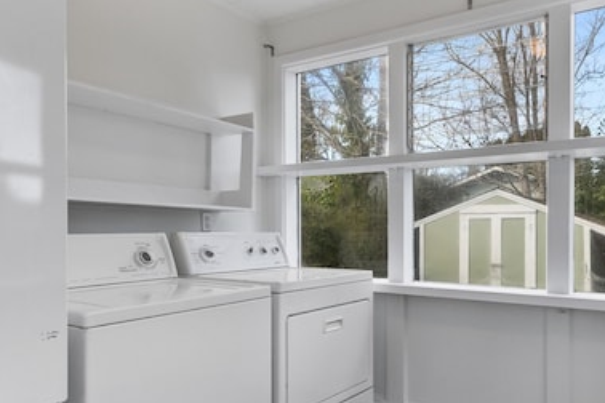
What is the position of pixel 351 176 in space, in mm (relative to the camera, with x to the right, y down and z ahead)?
(293, -140, 2887)

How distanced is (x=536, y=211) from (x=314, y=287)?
1.11 metres

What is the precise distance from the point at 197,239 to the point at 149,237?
8.5 inches

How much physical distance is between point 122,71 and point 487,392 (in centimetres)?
229

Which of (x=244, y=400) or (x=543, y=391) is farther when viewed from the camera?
(x=543, y=391)

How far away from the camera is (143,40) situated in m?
2.50

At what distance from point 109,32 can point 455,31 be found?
164 cm

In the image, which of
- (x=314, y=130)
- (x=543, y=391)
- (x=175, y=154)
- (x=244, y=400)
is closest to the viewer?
(x=244, y=400)

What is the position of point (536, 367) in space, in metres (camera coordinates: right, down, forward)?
(1.08, 0.76, 2.13)

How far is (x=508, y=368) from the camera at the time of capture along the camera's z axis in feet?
7.24

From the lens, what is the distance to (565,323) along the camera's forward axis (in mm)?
2056

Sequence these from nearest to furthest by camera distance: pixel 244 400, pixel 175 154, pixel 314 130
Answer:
pixel 244 400
pixel 175 154
pixel 314 130

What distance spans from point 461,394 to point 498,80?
1566mm

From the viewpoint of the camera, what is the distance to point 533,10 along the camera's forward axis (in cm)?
223

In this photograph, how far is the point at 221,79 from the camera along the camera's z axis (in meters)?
2.88

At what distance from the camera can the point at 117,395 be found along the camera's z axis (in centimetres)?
132

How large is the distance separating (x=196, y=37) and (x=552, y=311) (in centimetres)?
226

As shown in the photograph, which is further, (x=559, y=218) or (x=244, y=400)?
(x=559, y=218)

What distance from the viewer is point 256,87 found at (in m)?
3.09

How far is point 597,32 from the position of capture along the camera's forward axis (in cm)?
213

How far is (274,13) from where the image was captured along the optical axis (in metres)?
3.03

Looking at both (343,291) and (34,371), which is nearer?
(34,371)

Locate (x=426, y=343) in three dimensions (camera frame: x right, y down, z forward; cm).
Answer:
(65, 74, 248)
